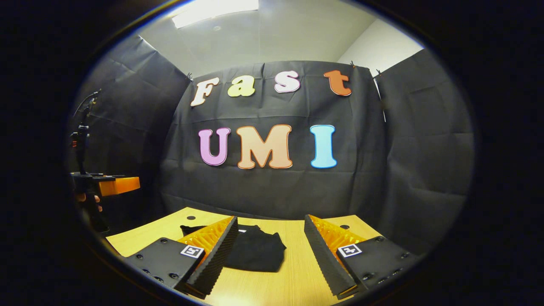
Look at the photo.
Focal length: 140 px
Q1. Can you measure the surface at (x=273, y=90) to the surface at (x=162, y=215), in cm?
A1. About 155.7 cm, straight-line.

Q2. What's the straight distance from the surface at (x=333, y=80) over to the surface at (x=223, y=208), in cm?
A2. About 135.4 cm.

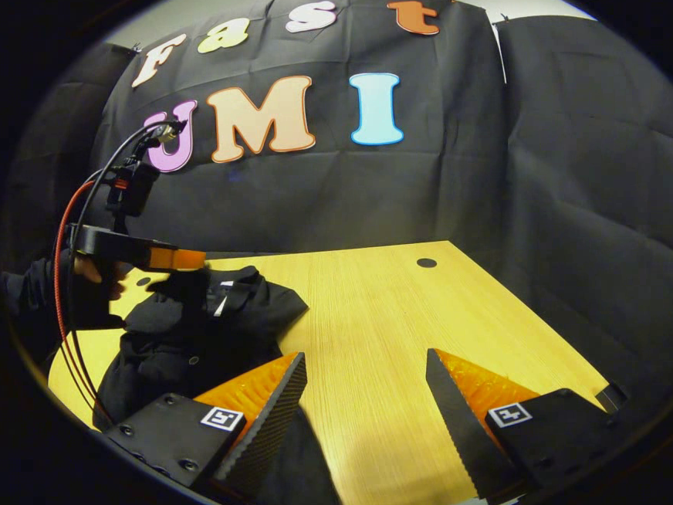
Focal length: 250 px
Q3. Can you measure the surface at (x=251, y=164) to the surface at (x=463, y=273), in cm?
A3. About 74.7 cm, straight-line.

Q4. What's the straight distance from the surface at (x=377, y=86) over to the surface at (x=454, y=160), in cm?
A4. About 37.3 cm.

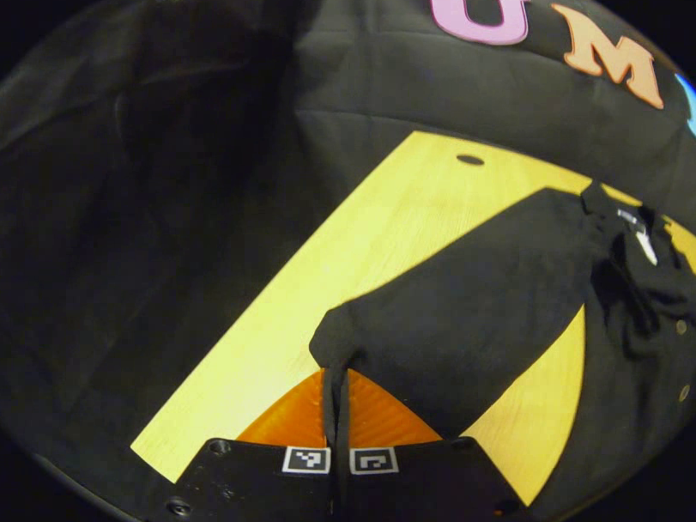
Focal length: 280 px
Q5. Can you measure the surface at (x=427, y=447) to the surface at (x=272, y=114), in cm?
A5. About 81.7 cm, straight-line.

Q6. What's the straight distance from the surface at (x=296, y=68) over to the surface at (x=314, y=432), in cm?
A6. About 92.9 cm.

